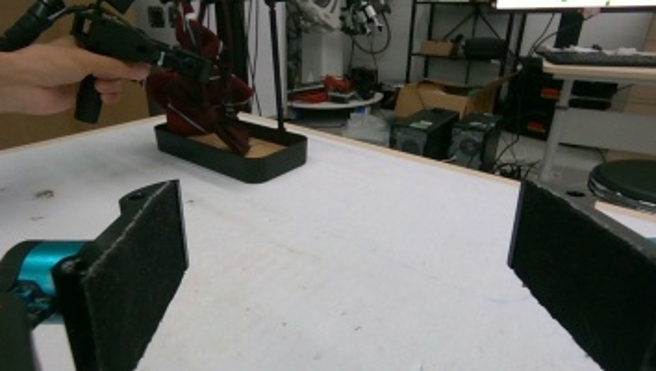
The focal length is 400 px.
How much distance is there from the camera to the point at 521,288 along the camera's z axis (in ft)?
0.924

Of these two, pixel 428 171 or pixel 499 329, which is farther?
pixel 428 171

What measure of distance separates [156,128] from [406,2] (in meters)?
3.175

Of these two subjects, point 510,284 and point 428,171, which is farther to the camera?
point 428,171

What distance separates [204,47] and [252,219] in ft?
0.908

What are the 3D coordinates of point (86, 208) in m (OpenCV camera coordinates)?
(-0.231, 0.022, 0.371)

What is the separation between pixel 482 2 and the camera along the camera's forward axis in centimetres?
276.0

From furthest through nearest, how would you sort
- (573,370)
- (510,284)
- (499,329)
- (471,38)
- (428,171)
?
(471,38)
(428,171)
(510,284)
(499,329)
(573,370)

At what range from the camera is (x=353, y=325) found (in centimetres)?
24.4

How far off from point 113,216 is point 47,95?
136mm

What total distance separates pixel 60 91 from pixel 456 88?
2.680m

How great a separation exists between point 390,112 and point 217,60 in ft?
9.328

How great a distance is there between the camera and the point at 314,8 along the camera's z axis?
8.825 ft

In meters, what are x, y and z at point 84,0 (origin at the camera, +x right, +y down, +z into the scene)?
(-0.986, -0.747, 1.564)

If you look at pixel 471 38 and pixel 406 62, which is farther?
pixel 406 62

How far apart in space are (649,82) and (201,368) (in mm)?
1426

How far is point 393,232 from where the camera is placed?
0.344 m

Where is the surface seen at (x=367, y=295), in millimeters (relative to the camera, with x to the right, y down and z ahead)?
(26, 73, 271)

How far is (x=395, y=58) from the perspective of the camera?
3.432 meters

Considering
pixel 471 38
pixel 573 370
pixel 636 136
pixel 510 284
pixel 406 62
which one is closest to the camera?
pixel 573 370

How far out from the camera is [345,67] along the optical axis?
3.570 m

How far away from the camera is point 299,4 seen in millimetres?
2654

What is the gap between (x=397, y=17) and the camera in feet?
10.879
